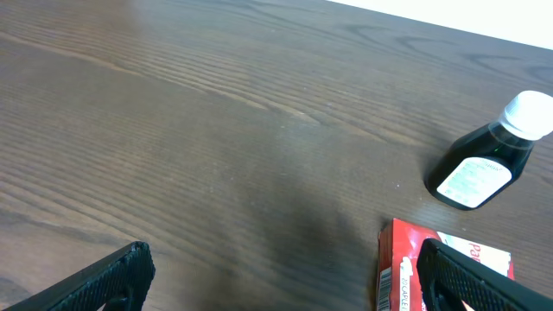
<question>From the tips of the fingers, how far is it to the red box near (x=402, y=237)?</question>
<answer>roughly 145 millimetres</answer>
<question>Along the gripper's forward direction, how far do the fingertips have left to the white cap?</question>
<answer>roughly 110 millimetres</answer>
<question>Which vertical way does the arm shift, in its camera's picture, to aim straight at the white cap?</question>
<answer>up</answer>
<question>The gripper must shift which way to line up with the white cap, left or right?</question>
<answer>right</answer>
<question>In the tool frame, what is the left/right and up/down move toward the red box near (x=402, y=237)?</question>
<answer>92 millimetres to the right, 72 millimetres down</answer>
